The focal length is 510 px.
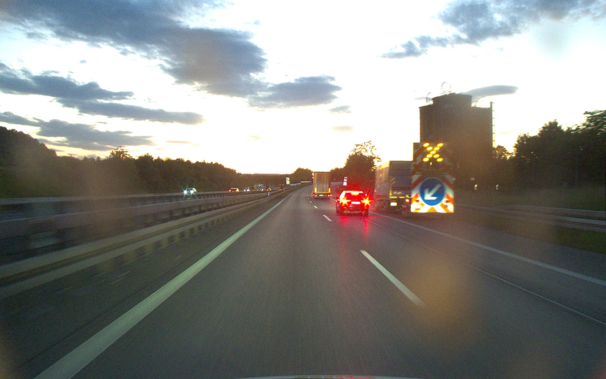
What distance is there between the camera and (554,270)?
33.0 ft

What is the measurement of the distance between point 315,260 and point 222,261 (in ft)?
6.57

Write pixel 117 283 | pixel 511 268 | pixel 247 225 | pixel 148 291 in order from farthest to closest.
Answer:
1. pixel 247 225
2. pixel 511 268
3. pixel 117 283
4. pixel 148 291

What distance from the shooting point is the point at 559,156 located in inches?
2888

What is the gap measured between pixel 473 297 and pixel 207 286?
4.07m

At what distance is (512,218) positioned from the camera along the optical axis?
21173 mm

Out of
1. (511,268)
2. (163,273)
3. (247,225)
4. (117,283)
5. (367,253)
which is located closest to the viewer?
(117,283)

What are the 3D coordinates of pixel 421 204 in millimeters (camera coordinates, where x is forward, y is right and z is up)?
(27399, 6096, -938)

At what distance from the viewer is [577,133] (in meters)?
64.1

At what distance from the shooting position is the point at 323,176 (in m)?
75.9

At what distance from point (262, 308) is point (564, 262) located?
7669 mm

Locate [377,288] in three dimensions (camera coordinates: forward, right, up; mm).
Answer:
(7959, 1081, -1521)

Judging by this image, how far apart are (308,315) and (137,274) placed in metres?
4.26

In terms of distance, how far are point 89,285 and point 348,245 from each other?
753 cm

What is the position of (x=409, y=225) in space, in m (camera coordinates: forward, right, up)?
(22.00, 4.37, -1.62)

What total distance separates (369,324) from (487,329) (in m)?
1.31

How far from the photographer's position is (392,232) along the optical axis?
18.4 m

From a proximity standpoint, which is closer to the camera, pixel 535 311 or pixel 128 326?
pixel 128 326

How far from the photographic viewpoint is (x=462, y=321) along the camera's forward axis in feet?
19.6

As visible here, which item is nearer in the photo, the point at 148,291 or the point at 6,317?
the point at 6,317

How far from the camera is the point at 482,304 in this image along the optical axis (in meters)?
6.86

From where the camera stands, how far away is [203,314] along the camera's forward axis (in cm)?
630
